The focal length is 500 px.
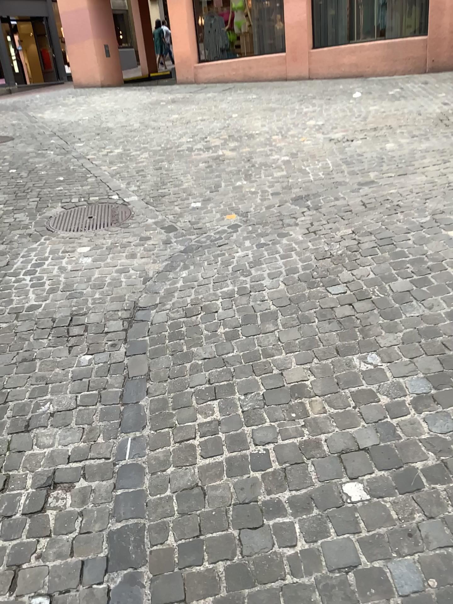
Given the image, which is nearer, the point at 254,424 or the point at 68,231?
the point at 254,424

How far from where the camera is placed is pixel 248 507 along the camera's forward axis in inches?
66.0

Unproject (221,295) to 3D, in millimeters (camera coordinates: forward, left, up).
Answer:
(2904, 21, 3)

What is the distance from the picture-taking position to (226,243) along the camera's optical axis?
3.55m

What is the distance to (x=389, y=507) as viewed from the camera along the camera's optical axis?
159 cm

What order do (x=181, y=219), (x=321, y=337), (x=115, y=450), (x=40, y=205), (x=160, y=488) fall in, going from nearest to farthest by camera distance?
(x=160, y=488) < (x=115, y=450) < (x=321, y=337) < (x=181, y=219) < (x=40, y=205)

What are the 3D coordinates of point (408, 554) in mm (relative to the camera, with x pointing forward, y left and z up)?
(1446, -526, -746)

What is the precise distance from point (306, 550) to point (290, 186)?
3.49 meters

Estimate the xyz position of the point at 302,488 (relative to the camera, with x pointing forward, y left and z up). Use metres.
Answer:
(1.70, -0.26, -0.65)

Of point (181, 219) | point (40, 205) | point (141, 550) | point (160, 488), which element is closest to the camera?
point (141, 550)

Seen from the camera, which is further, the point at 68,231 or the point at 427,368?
the point at 68,231

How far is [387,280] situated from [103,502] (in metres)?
1.79

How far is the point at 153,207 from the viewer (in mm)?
4391

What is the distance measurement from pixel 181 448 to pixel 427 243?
194cm

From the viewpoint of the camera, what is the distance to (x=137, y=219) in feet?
13.8

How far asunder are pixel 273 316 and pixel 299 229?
3.74 feet

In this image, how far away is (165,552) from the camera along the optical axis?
5.18ft

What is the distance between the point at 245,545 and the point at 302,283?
1589mm

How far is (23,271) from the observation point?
11.3 feet

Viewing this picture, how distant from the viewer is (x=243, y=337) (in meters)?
2.51

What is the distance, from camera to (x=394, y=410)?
193 centimetres

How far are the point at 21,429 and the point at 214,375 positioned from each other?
860 mm
